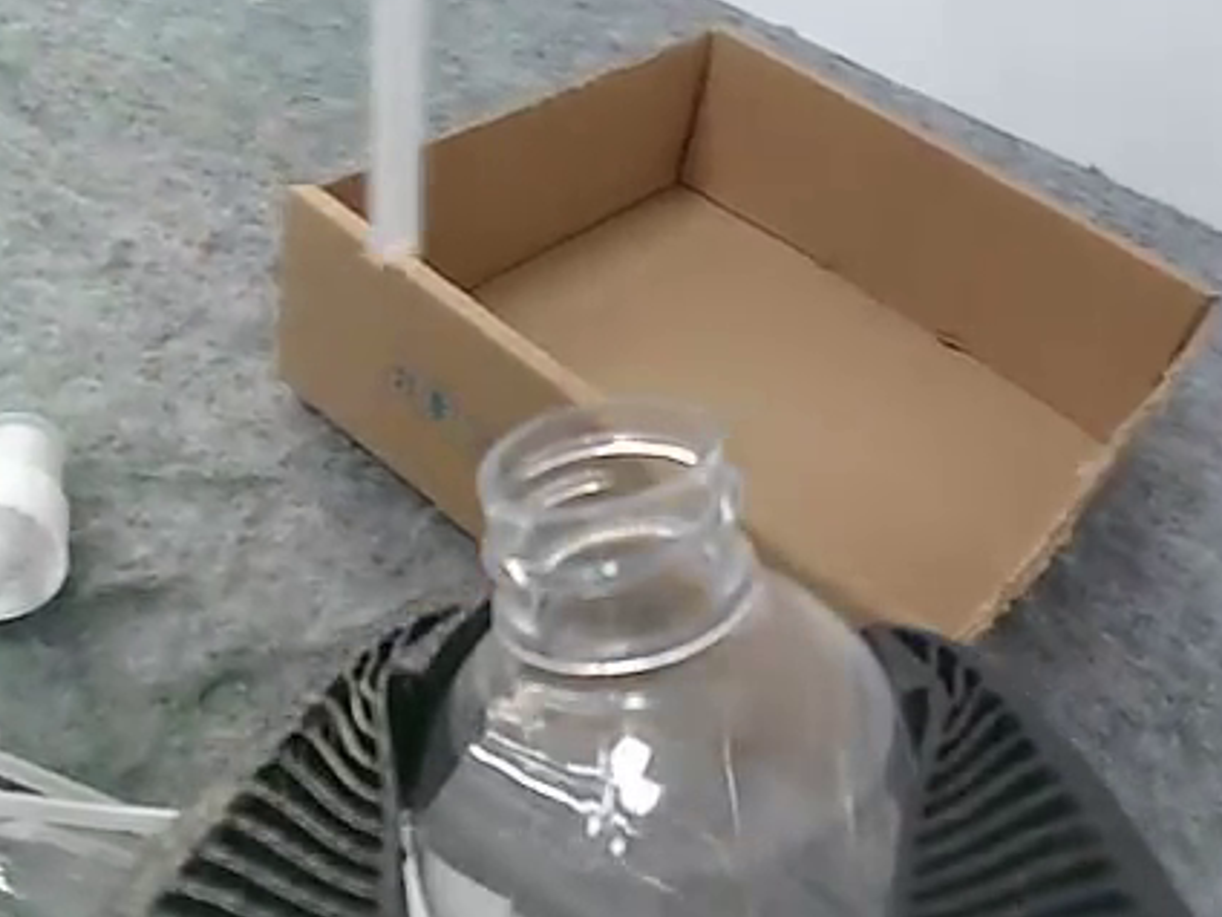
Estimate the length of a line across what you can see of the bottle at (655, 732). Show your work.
Actual size ≈ 3.9 cm
Opposite edges: (433, 732), (897, 732)
Size in pixels = 897 - 433 = 464 px
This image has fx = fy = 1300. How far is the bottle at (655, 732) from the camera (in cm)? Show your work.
Depth = focal length × actual size / size in pixels = 1300 × 3.9 / 464 = 10.9 cm
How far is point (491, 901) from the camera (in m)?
0.10
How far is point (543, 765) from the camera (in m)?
0.10
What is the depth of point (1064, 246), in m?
0.34
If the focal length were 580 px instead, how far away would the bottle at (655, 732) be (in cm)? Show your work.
Depth = focal length × actual size / size in pixels = 580 × 3.9 / 464 = 4.9 cm
